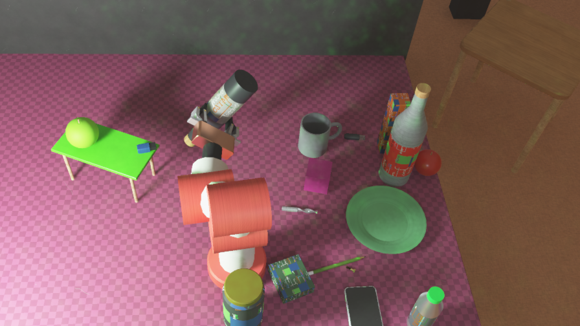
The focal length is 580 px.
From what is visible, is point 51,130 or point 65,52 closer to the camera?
point 51,130

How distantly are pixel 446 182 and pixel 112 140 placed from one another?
1481mm

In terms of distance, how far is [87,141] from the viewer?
4.149 ft

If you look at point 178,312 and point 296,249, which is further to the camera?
point 296,249

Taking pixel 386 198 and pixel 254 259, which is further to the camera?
pixel 386 198

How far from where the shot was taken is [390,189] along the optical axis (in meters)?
1.410

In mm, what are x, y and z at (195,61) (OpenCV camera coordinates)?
(-271, -291, 1665)

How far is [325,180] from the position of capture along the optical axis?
4.476ft

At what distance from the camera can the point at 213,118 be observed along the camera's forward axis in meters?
1.260

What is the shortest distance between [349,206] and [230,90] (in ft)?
1.307

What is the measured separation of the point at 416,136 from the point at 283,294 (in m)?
0.451

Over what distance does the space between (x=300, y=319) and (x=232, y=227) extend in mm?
307

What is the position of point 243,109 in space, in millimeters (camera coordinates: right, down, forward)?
(-126, -143, 1560)

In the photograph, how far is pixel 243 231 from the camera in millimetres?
1036

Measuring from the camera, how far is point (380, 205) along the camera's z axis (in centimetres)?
139.3

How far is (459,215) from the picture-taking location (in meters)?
2.271

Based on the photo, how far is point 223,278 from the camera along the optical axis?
121.1cm
